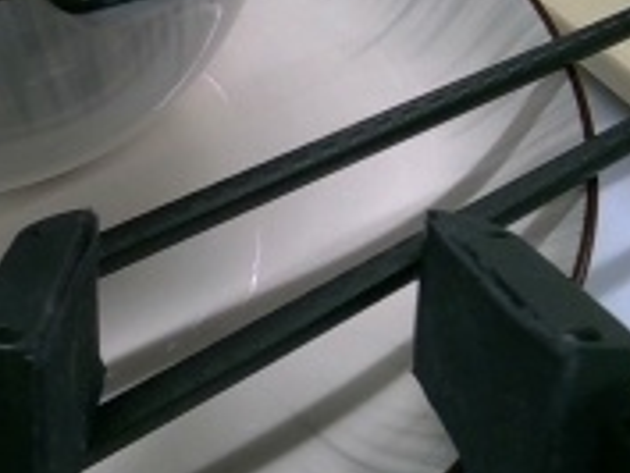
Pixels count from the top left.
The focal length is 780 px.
1. How far away from the viewer does pixel (596, 197) sit (centimetres)?
11.1 cm.
2. Using depth, how far is pixel (190, 119) from pixel (12, 44) (centimetres)?
7.5 cm.
3. Tell me which of pixel (76, 33) and the plate located at (418, 16) is more distant from the lens.
The plate located at (418, 16).
